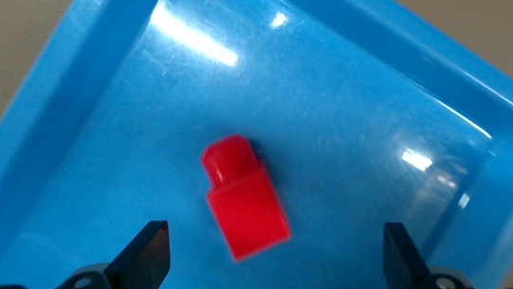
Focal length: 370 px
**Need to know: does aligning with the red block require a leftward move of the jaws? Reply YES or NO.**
YES.

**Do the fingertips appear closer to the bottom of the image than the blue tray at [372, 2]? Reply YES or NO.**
YES.

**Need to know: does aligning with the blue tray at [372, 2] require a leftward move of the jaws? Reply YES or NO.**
NO.

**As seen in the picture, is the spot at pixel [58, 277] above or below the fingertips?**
In the picture, the spot at pixel [58, 277] is below the fingertips.

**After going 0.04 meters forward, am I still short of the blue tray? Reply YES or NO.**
NO.

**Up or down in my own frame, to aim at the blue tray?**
Move the hand up.

